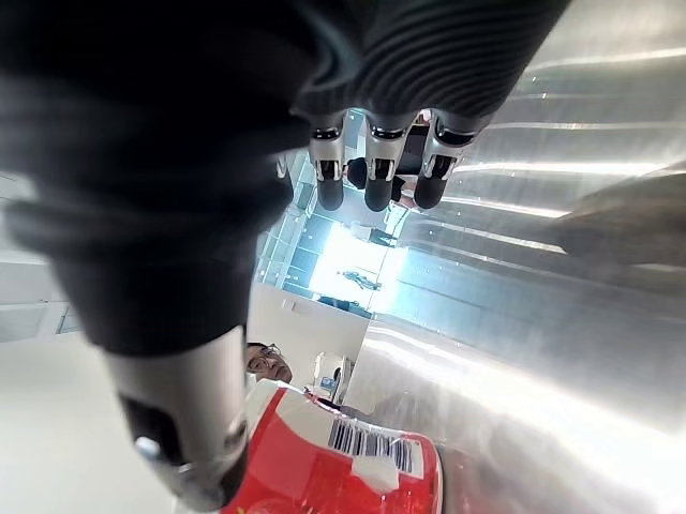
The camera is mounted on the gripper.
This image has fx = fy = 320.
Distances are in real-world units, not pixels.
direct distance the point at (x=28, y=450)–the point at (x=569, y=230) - 2307 mm
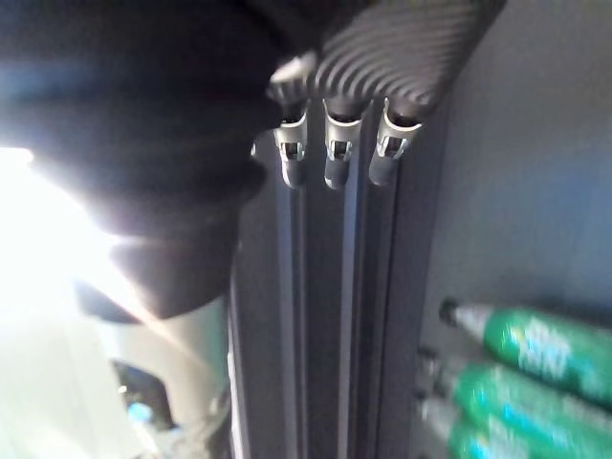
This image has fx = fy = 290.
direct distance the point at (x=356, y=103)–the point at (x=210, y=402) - 116 mm
